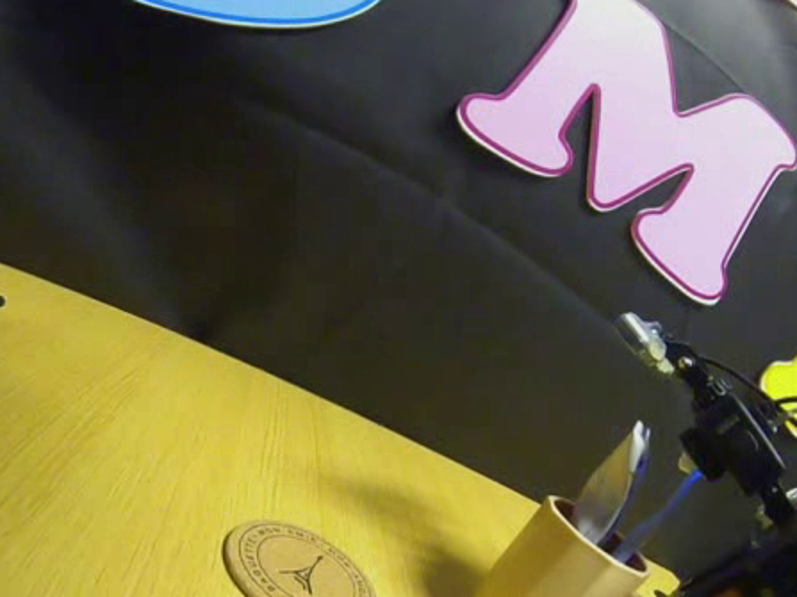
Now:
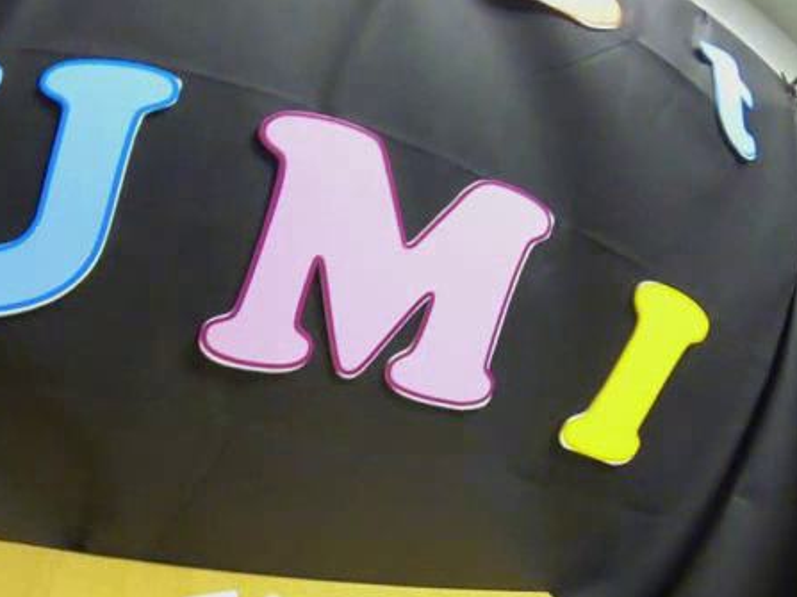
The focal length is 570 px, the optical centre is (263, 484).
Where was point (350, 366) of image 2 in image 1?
[603, 198]
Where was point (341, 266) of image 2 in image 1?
[614, 102]
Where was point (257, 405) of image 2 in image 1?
[492, 204]
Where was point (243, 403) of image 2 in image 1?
[478, 196]
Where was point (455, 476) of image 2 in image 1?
[661, 379]
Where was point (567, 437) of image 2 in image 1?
[768, 383]
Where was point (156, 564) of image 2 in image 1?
[287, 382]
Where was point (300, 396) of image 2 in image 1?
[541, 212]
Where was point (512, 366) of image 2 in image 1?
[744, 277]
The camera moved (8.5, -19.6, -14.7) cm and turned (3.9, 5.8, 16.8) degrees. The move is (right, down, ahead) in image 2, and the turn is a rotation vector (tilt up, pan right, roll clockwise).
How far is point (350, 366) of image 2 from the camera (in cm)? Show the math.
Same point in image 1: (603, 198)
Lens distortion: too large to triangulate
Depth by eye ~ 60.2 cm
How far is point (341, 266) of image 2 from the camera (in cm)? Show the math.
Same point in image 1: (614, 102)
Lens distortion: too large to triangulate
Depth by eye ~ 54.2 cm
